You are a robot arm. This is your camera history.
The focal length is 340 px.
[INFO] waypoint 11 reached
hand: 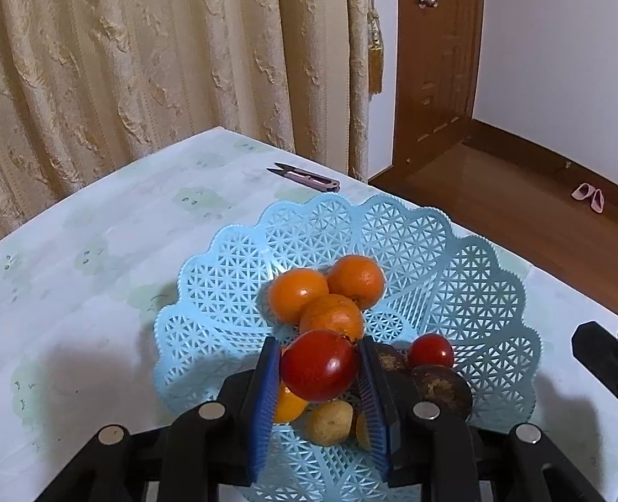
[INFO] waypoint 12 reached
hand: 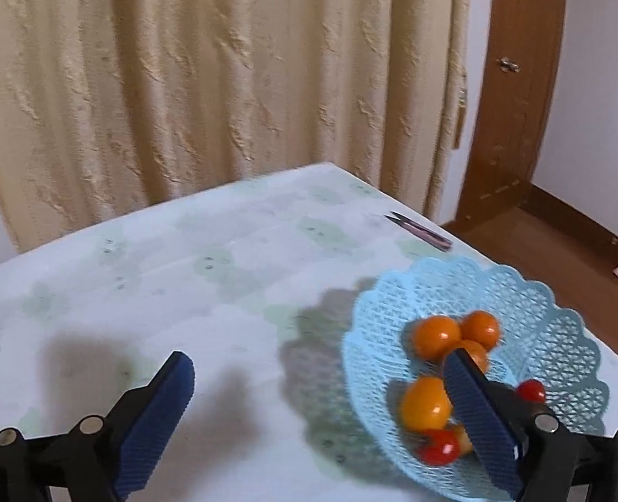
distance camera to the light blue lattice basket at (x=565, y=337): 22.6cm
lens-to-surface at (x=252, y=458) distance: 19.9cm
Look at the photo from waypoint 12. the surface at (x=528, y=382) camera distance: 21.0cm
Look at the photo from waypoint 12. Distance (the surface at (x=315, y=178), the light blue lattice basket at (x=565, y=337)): 42.2cm
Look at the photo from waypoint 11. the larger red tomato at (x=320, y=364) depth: 11.1cm
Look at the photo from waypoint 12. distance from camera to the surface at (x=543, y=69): 141.5cm
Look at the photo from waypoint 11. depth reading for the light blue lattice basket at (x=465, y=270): 21.5cm
